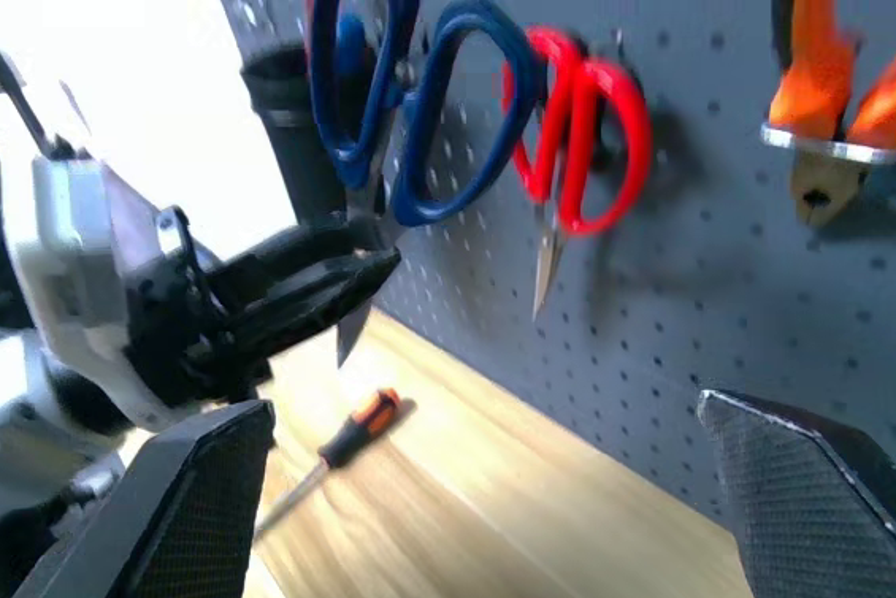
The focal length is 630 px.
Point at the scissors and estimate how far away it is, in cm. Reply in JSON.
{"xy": [584, 80], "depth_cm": 25.3}
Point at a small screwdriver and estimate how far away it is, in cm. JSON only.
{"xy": [365, 425], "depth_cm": 52.3}
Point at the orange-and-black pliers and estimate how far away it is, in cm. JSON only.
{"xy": [893, 124], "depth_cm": 17.3}
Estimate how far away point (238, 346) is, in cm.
23.5
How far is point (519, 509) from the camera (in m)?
0.439
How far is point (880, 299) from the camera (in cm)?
24.4
